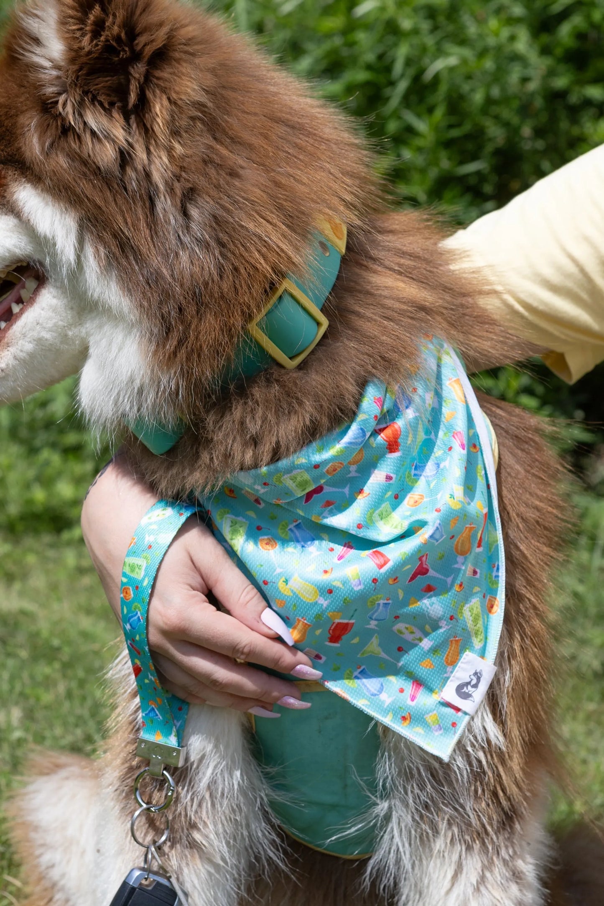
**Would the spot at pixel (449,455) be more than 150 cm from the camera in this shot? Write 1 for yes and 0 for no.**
0

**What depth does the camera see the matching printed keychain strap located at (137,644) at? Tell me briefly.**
Somewhere near 91 cm.

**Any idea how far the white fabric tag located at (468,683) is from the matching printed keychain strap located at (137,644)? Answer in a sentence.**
That's roughly 24 cm.

